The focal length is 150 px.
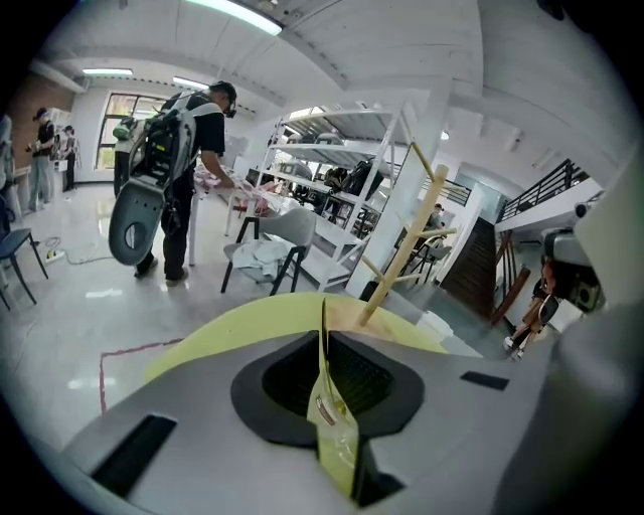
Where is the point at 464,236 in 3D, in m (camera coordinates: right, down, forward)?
(2.814, -0.414, 2.378)

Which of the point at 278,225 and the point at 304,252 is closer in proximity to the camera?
the point at 304,252

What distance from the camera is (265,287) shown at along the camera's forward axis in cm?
141.7

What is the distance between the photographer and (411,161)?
129.1 cm

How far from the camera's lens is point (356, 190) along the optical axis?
4.001ft

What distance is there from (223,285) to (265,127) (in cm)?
552.7

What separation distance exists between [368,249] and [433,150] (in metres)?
1.319

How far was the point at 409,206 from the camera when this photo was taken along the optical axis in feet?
4.676

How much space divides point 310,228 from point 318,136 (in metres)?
1.564

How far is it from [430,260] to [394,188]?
151.8 cm

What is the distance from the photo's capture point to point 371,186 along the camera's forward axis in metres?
1.227

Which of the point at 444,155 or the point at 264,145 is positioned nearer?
the point at 264,145

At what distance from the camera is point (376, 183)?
1229 millimetres

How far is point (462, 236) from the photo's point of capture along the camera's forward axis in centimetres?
241.6

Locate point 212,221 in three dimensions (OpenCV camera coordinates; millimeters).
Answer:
(-1820, -592, 2156)

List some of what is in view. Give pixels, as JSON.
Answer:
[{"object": "silvery spoon", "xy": [323, 338]}]

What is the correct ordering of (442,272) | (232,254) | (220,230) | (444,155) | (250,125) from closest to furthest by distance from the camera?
1. (232,254)
2. (220,230)
3. (442,272)
4. (250,125)
5. (444,155)

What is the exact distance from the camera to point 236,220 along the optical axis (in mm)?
2570
